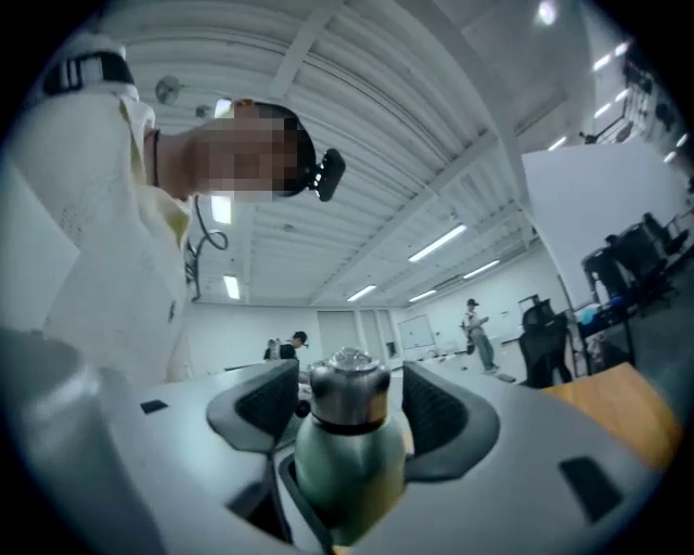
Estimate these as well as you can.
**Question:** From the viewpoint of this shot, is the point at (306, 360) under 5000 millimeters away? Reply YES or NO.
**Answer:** YES

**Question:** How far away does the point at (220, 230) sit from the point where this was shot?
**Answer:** 195.0 centimeters or so.

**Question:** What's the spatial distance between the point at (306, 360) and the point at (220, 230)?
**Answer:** Roughly 352.0 centimeters.

